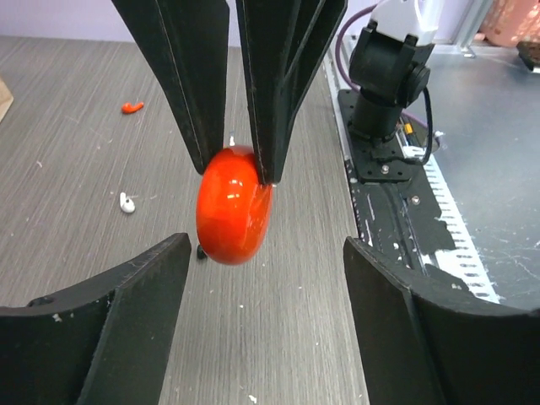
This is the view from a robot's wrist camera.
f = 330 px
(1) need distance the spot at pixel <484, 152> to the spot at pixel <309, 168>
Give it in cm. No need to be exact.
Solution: about 26 centimeters
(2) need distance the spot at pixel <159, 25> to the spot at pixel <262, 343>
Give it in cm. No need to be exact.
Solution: about 27 centimeters
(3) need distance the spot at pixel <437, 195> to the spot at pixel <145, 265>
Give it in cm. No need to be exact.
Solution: about 40 centimeters
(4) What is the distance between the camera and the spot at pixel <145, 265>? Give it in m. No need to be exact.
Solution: about 0.10 meters
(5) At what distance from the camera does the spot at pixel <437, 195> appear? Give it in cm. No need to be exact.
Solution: about 42 centimeters
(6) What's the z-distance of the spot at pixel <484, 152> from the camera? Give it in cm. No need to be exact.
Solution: about 47 centimeters
